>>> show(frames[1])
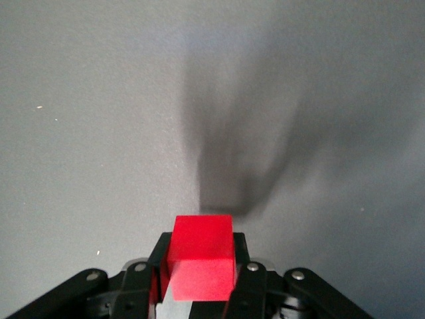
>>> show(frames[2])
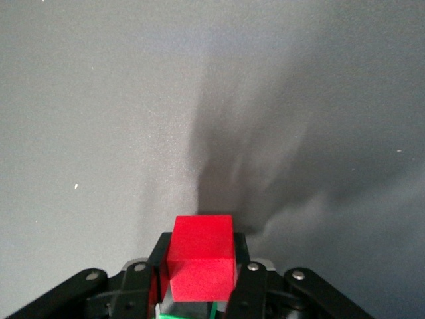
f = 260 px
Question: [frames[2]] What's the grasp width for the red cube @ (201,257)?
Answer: Approximately 3.5cm.

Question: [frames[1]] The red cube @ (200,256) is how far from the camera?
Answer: I'd say 13.0cm.

